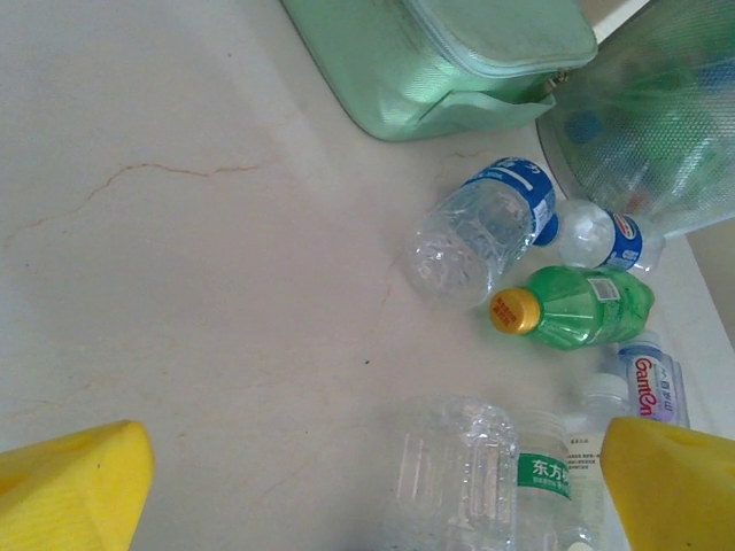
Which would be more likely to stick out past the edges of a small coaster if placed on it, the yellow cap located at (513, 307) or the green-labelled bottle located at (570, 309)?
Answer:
The green-labelled bottle
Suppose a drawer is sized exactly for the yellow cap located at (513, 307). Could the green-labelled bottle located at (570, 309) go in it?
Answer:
No
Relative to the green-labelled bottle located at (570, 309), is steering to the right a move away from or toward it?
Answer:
Toward
